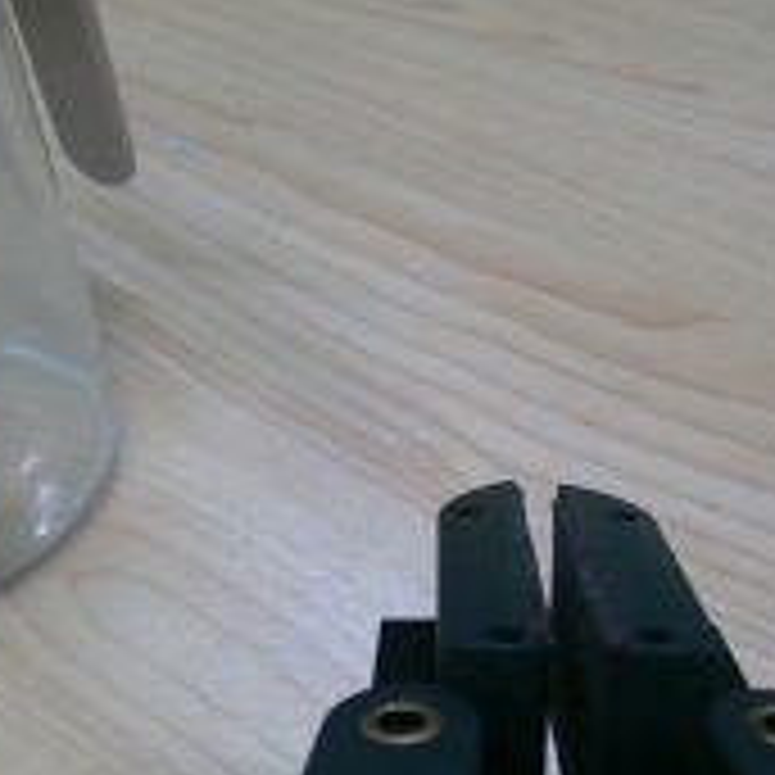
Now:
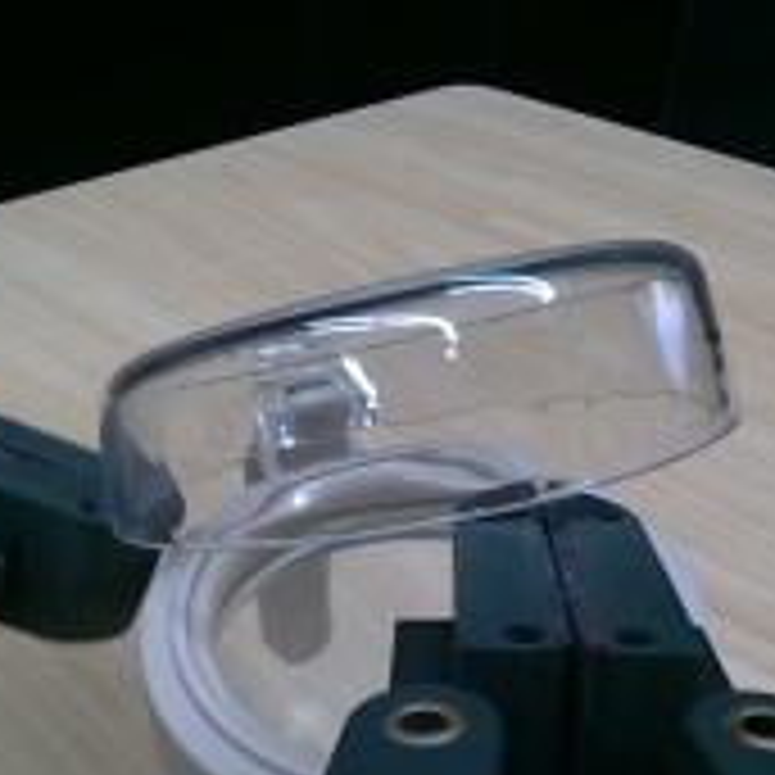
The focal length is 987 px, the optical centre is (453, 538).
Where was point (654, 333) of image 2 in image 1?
out of view
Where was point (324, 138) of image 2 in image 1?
out of view
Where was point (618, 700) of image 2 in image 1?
on the gripper
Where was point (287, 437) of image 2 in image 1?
out of view
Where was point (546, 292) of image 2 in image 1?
out of view
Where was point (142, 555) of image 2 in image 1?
moved
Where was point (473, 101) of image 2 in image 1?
out of view
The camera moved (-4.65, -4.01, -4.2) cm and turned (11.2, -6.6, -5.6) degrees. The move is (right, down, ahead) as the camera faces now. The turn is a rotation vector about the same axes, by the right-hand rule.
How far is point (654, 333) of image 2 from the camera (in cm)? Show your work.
Match in image 1: out of view, so can't triangulate
Estimated depth ~ 10.6 cm
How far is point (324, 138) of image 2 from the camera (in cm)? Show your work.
Match in image 1: out of view, so can't triangulate
Estimated depth ~ 57.5 cm
